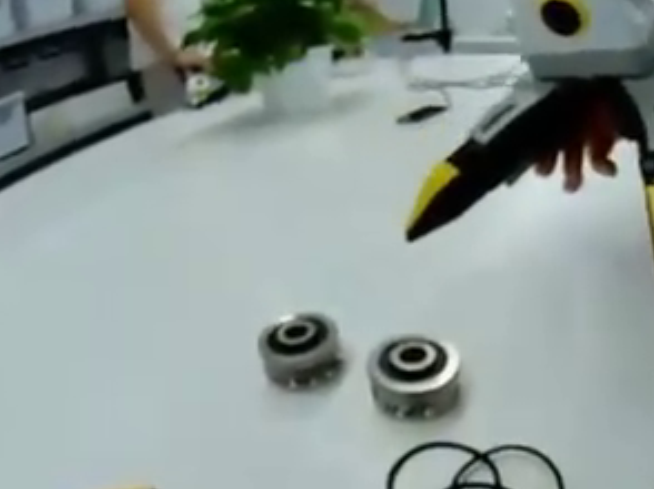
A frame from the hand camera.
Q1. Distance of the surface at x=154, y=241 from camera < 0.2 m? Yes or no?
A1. No

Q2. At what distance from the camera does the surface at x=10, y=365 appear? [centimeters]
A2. About 27.9 cm

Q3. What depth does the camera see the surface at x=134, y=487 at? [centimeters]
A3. About 17.9 cm

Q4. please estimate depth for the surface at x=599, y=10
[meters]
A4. About 0.184 m

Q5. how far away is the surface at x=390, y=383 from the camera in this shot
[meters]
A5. About 0.194 m

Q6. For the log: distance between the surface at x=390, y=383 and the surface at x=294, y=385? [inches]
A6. About 2.2 in

